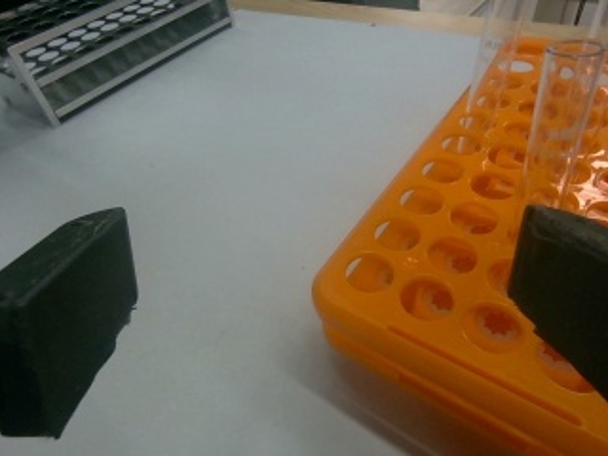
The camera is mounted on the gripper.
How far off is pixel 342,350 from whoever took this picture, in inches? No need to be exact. 7 in
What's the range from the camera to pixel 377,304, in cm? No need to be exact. 15 cm
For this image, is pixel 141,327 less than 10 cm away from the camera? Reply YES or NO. NO
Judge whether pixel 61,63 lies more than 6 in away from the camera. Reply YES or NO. YES
